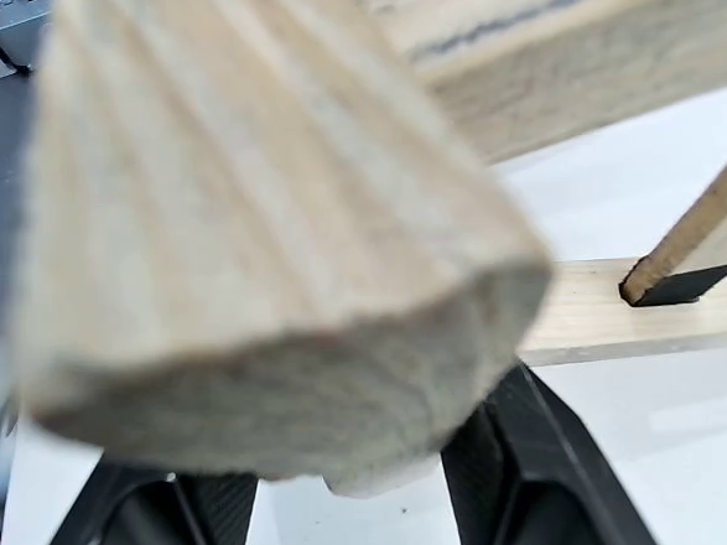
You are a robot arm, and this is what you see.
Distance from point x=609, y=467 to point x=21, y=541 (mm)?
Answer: Roughly 235 millimetres
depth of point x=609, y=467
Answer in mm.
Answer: Roughly 57 millimetres
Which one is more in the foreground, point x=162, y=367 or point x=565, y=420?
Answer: Point x=162, y=367
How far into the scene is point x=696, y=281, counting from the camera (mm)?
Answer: Roughly 105 millimetres
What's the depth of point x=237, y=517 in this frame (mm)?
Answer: Roughly 70 millimetres
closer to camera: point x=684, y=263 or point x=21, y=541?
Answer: Point x=684, y=263
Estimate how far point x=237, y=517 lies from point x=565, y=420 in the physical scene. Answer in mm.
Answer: Roughly 62 millimetres
